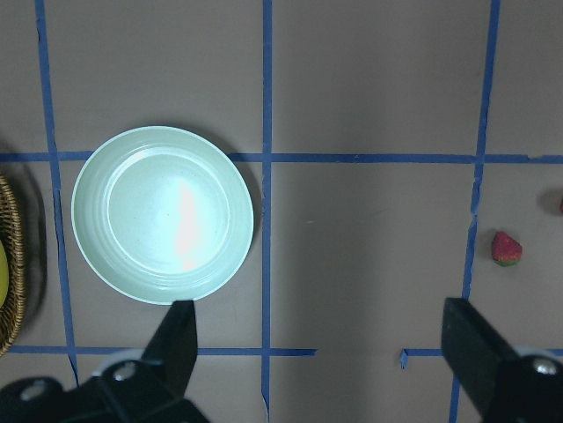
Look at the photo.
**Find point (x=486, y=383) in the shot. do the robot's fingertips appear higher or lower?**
The robot's fingertips are higher in the shot.

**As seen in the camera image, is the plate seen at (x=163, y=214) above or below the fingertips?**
In the camera image, the plate seen at (x=163, y=214) is above the fingertips.

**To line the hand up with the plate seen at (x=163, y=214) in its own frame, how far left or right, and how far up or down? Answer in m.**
In the tool frame, pointing the fingers straight at the plate seen at (x=163, y=214) calls for a shift of 0.160 m to the left and 0.030 m down.

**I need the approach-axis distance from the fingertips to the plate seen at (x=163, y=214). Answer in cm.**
Around 30.3 cm to go.

